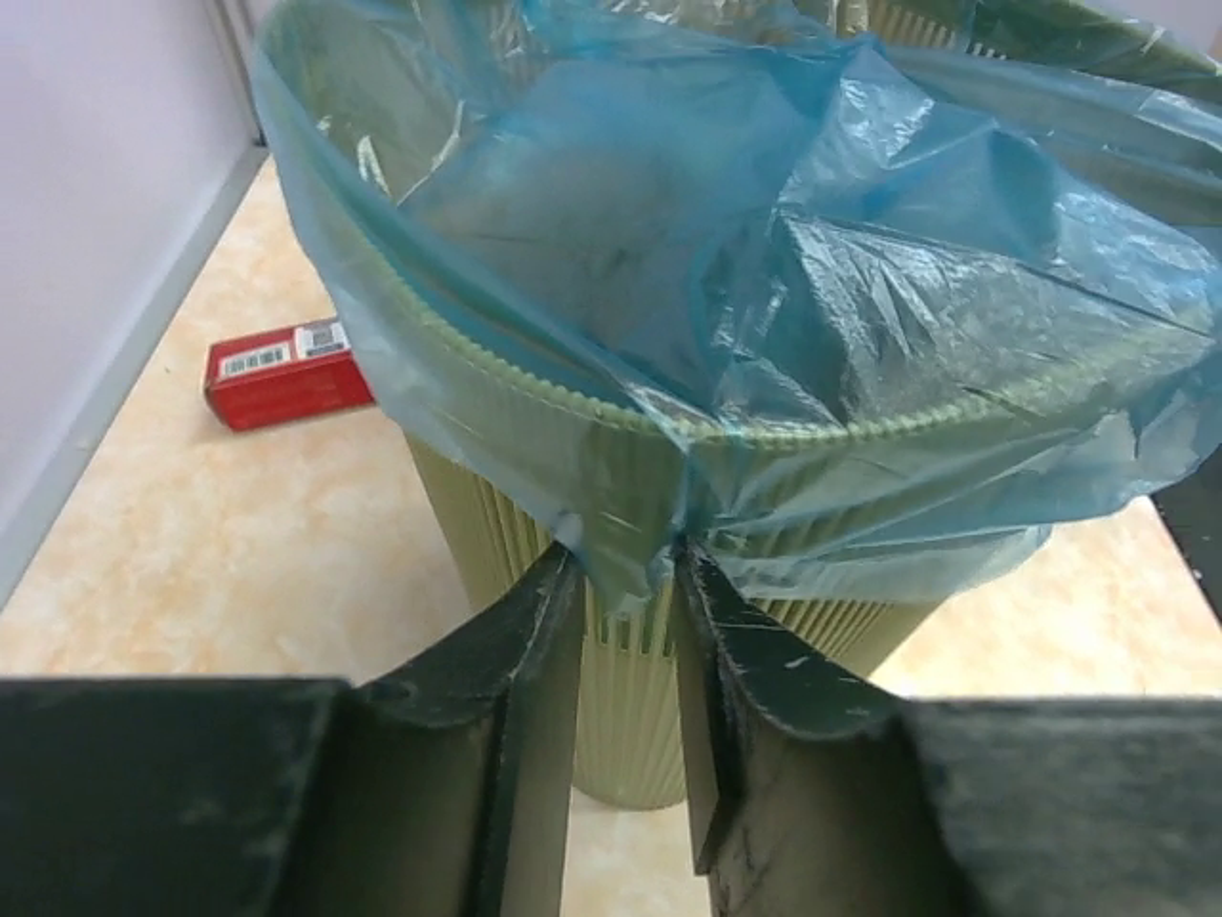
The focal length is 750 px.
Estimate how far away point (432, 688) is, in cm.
7.6
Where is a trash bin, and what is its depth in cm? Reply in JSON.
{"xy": [527, 402], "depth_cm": 12.4}
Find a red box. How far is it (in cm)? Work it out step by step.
Location: (287, 373)
Edges: (274, 331), (293, 419)
Apparent size = sqrt((293 - 274)**2 + (419 - 331)**2) = 90 px
Actual size ~ 6.0 cm
Distance = focal length * actual size / apparent size = 750 * 6.0 / 90 = 50.0 cm
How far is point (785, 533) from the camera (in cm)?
13.6
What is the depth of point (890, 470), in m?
0.128
